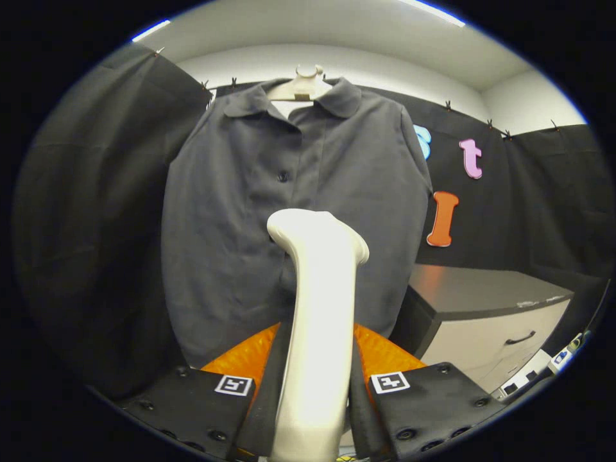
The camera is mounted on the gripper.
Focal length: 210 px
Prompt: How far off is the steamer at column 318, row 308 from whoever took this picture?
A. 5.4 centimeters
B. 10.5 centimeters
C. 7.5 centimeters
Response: B.

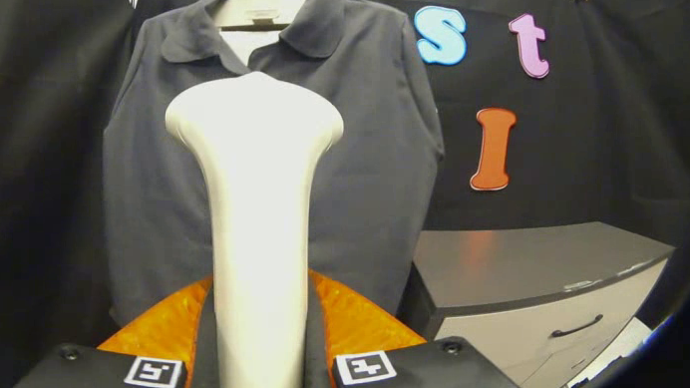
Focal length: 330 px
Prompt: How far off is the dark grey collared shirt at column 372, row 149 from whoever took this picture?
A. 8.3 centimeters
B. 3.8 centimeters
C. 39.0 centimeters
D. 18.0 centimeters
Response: C.

